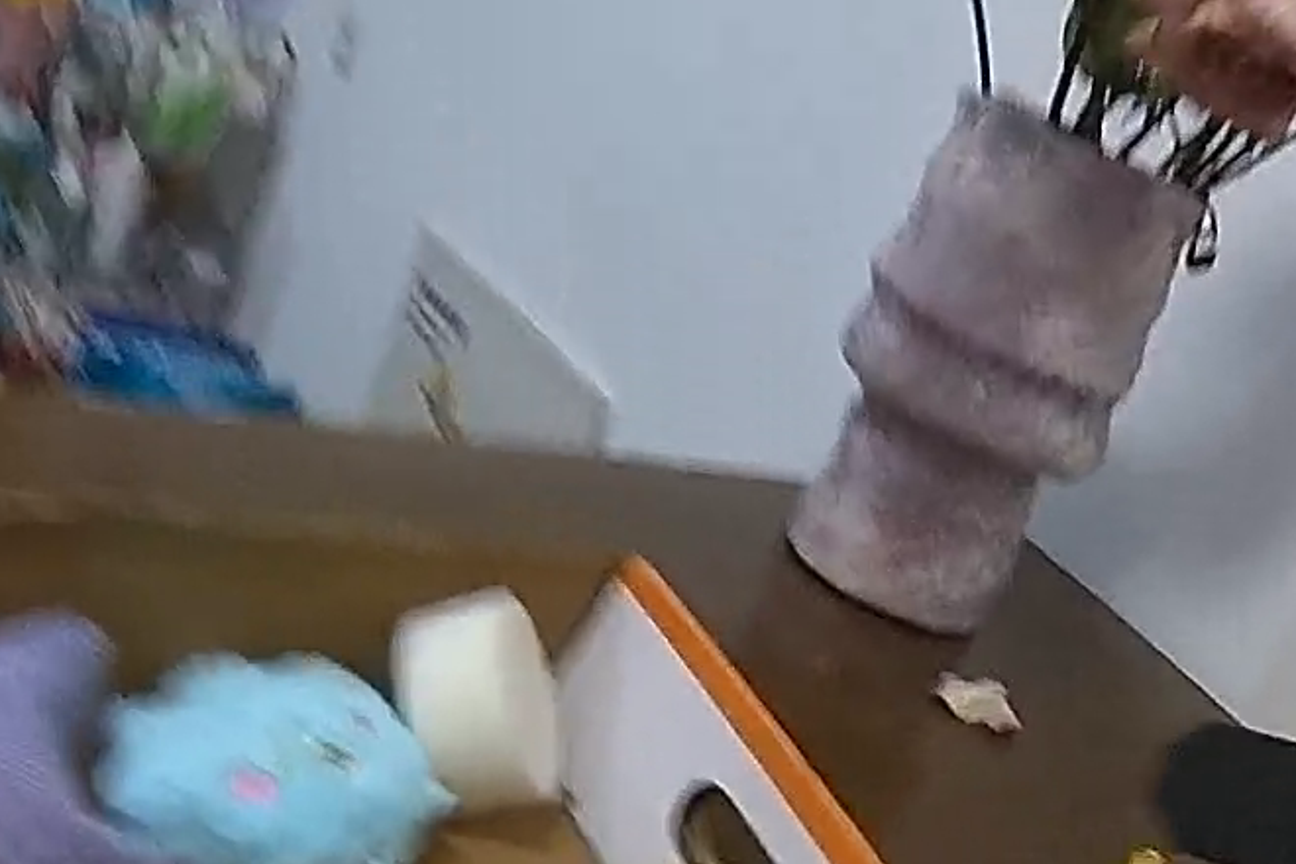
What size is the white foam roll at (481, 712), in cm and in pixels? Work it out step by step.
True size ≈ 6.2 cm
Edge pixels: (448, 599), (510, 810)
Apparent size = sqrt((510 - 448)^2 + (810 - 599)^2) = 220 px
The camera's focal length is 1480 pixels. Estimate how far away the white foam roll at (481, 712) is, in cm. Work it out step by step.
Distance = focal length * true size / apparent size = 1480 * 6.2 / 220 = 41.7 cm
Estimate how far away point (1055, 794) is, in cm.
57.4
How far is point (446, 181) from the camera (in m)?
1.566
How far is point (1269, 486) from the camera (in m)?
0.713
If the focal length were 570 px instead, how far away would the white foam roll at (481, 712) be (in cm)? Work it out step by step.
Distance = focal length * true size / apparent size = 570 * 6.2 / 220 = 16.1 cm
